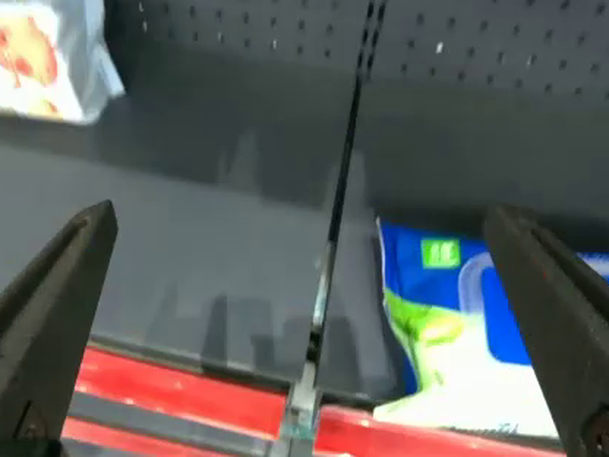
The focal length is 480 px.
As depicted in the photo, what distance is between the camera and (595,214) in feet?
1.268

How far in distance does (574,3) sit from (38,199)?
17.02 inches

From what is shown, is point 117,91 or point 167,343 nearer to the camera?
point 167,343

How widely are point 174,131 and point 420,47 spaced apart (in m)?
0.222

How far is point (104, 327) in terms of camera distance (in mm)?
303

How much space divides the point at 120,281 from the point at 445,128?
0.957ft

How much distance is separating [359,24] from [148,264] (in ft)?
0.876

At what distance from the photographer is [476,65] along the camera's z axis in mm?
437

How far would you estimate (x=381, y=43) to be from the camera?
1.419 feet

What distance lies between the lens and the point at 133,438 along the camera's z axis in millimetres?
620

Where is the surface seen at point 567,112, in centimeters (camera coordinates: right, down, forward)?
(22.8, -10.1, 44.8)

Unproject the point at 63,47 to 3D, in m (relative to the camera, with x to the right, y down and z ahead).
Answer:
(-0.173, -0.130, 0.337)

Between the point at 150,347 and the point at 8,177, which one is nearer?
the point at 150,347

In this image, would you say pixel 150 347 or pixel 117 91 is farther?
pixel 117 91

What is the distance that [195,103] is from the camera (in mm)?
421

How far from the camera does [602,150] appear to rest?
425 mm

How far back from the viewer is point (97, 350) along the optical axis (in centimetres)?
29.7

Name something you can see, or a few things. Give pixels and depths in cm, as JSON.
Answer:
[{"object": "wipes pack", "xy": [456, 355], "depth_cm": 26.7}]
